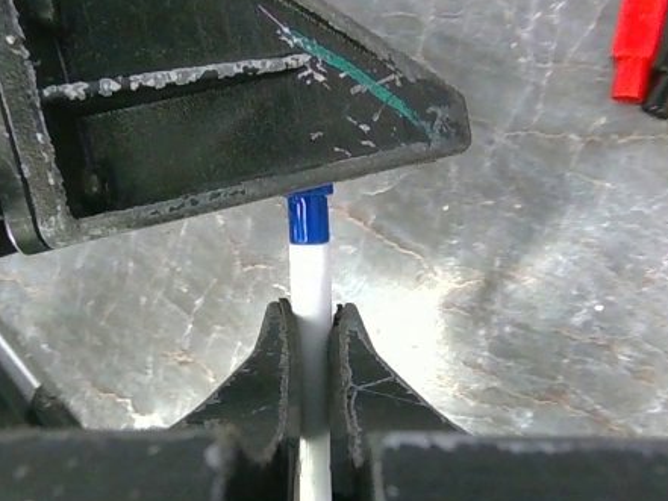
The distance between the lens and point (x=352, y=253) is 21.9 cm.
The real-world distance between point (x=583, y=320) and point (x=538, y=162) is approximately 5.2 cm.
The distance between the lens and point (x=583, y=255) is 18.3 cm.
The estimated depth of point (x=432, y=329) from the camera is 20.3 cm.
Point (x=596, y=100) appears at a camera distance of 18.4 cm.
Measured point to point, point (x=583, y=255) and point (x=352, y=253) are 7.9 cm apart.
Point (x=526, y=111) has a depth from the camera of 19.3 cm.
